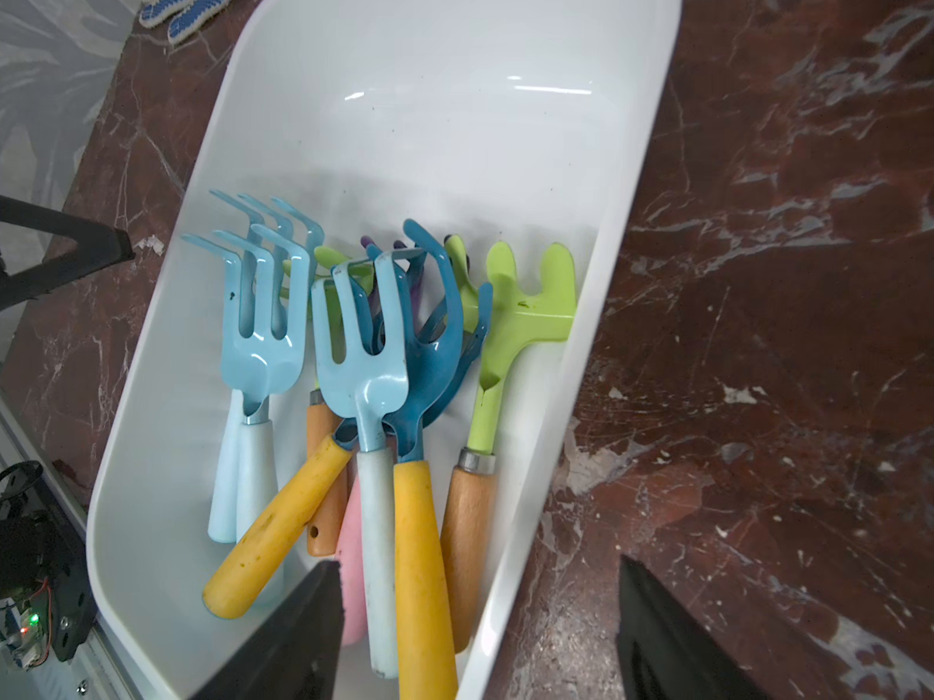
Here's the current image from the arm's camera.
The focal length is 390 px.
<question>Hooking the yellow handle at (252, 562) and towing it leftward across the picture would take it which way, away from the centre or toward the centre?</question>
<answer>Away from the centre</answer>
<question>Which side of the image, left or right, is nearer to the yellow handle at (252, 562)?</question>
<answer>Left</answer>
